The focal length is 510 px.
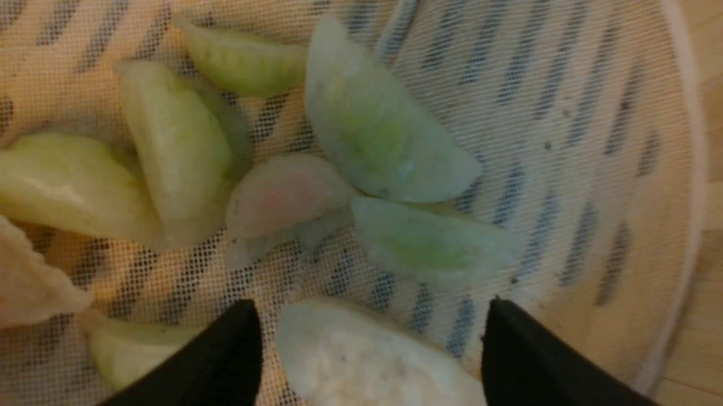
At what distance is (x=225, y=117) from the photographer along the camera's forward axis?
14.1 centimetres

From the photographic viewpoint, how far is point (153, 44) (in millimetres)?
140

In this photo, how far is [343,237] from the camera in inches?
5.93

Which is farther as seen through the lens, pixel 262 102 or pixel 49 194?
pixel 262 102

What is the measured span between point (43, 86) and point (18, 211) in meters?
0.04

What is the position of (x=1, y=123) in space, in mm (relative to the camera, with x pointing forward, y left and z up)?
(129, 91, 22)

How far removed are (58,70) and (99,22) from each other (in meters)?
0.02

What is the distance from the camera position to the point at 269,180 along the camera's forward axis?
13.6cm

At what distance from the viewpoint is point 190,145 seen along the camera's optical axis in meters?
0.12

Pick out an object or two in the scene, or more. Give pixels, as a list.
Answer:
- mesh liner [565,140]

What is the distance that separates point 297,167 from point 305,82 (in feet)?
0.08

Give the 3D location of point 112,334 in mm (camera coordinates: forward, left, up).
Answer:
(123, 60, -30)

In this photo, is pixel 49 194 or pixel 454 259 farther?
pixel 454 259

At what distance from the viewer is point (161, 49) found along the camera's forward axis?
14.0 cm

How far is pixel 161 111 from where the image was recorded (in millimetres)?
124

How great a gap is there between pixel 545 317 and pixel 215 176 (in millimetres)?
111

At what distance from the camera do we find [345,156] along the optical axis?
139 millimetres
